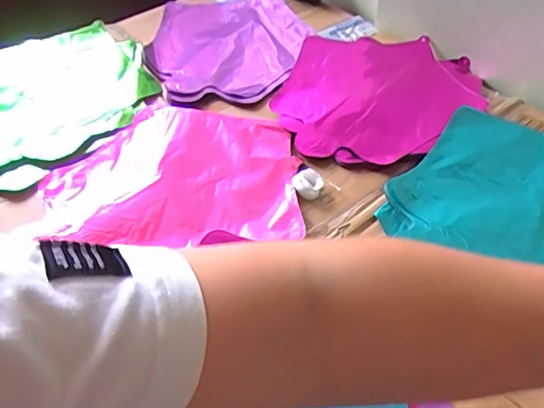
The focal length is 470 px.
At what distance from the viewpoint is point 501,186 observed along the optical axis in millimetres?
456

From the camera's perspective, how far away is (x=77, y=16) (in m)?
0.659

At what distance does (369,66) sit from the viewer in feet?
2.040

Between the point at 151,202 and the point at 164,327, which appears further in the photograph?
the point at 151,202

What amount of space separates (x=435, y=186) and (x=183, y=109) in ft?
0.949

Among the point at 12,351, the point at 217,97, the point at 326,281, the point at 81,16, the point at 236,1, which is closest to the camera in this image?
the point at 12,351

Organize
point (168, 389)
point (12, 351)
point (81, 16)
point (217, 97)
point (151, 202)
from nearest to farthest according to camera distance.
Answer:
point (12, 351) → point (168, 389) → point (151, 202) → point (217, 97) → point (81, 16)

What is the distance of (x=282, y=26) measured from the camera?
700mm

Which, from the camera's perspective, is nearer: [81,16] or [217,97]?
[217,97]

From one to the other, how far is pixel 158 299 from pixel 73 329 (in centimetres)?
3.1

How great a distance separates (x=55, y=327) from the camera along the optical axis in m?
0.159

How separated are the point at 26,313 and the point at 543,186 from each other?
0.468 metres

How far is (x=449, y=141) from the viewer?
49.9 centimetres

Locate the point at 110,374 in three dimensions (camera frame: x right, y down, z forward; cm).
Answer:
(-5.5, 5.9, 16.4)

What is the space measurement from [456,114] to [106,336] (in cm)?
46.7

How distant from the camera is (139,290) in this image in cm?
18.0

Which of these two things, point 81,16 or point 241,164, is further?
point 81,16

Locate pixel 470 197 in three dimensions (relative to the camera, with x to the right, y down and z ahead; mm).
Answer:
(191, -6, 445)

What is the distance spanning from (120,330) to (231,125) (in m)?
0.374

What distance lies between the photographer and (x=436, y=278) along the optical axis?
0.221m

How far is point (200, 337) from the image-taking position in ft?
0.599

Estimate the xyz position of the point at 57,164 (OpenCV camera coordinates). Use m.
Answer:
(-0.217, -0.040, 0.485)

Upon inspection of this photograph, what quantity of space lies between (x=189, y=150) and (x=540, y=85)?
0.445 metres
